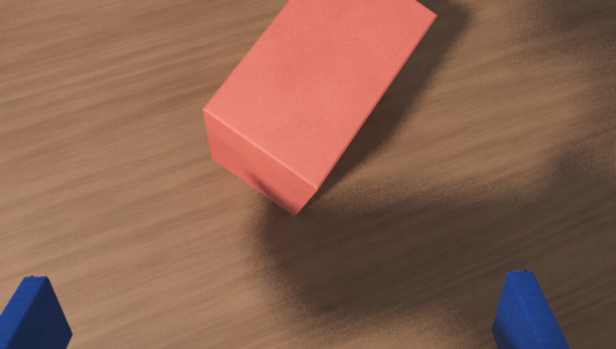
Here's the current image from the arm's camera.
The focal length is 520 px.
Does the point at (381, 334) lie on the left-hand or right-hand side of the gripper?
Right
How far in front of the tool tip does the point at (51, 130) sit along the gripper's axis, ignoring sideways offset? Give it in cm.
11.9 centimeters
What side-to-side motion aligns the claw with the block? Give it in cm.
0.7 centimeters right
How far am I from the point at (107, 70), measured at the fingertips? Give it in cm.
17.0 centimeters
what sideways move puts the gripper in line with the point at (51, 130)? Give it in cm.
11.3 centimeters left
